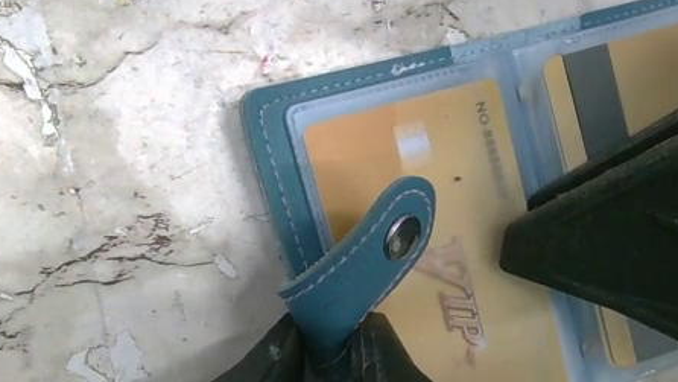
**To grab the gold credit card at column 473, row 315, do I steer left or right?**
right

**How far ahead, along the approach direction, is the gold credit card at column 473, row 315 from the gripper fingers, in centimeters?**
0.9

